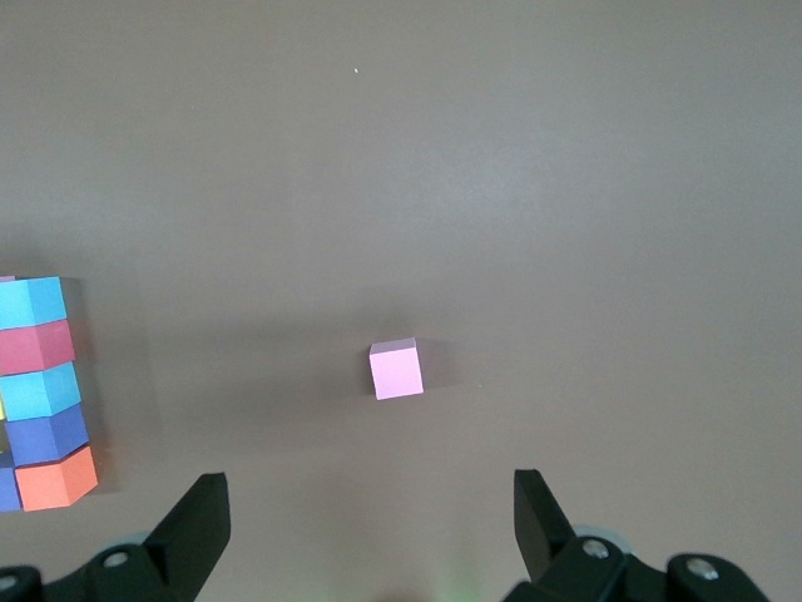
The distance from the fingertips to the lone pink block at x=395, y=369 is 448mm.
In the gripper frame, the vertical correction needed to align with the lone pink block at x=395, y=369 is 75mm down.
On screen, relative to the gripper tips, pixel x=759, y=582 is lower.
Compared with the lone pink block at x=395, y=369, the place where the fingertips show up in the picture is lower.
